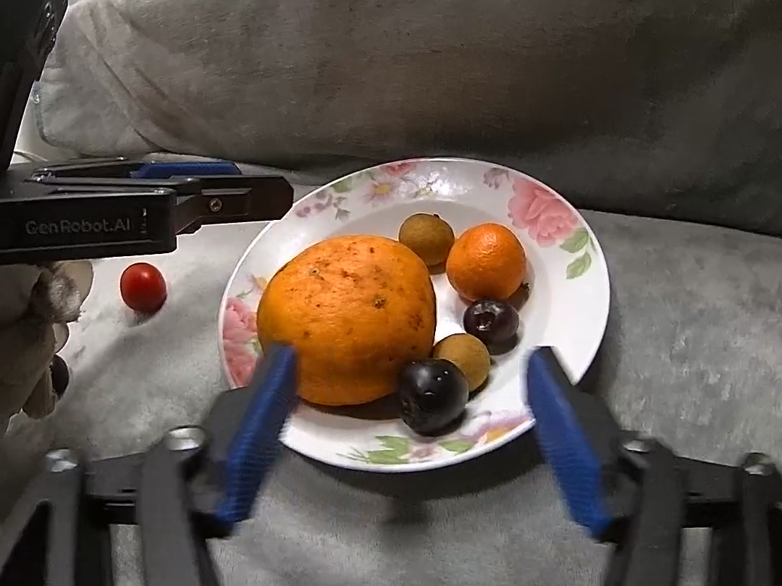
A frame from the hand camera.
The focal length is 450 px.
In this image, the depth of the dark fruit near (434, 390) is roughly 14.2 centimetres.
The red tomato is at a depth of 23.8 centimetres.
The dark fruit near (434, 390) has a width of 2.3 centimetres.
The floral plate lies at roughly 17.9 centimetres from the camera.
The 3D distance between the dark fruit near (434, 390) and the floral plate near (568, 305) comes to 7.3 centimetres.
